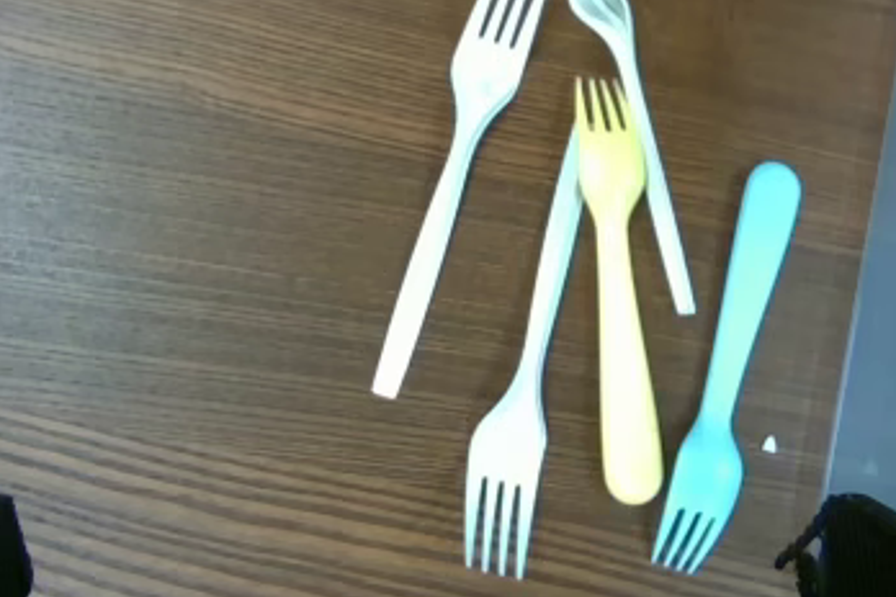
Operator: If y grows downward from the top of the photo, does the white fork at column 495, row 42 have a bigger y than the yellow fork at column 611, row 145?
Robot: No.
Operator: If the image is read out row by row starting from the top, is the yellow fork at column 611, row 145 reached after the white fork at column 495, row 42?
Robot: Yes.
